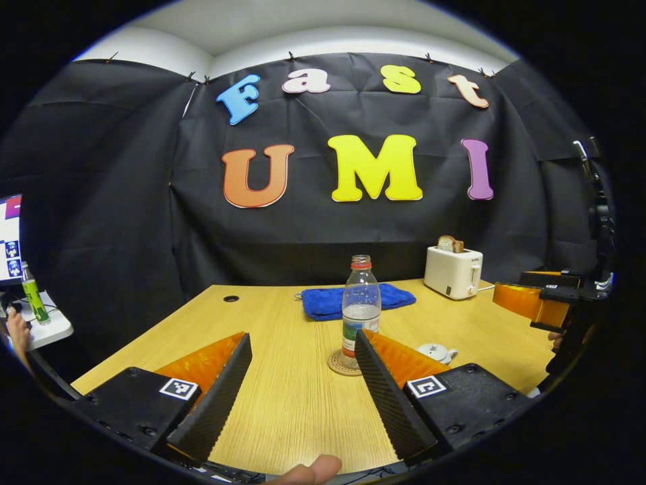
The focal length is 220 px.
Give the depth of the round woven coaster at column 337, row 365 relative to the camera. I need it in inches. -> About 12.1 inches.
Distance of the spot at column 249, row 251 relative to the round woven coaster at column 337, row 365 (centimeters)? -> About 56.2 centimeters.
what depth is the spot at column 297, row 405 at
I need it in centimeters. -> About 21.2 centimeters.
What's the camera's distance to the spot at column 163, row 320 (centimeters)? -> About 40.4 centimeters.
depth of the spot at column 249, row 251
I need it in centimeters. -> About 74.1 centimeters.
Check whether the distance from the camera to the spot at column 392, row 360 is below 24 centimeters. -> Yep.
